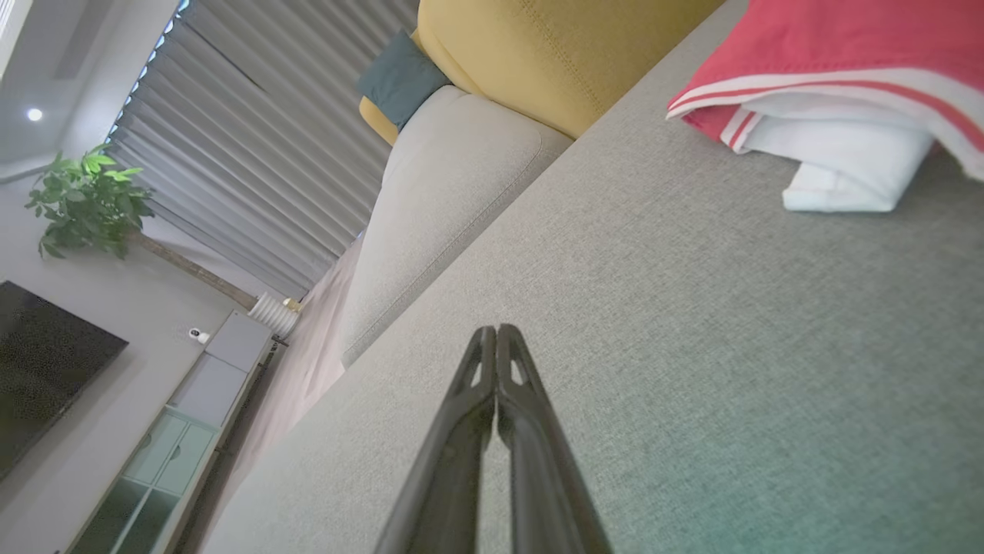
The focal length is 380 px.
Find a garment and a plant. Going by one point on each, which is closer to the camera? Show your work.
Garment: pixel (839, 85), depth ~ 12.6 cm
Plant: pixel (84, 199), depth ~ 247.1 cm
Compare the depths: 12.6 < 247.1
Closer to the camera: garment
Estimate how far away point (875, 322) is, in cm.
11.4
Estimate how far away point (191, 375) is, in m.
2.328
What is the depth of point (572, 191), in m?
0.293
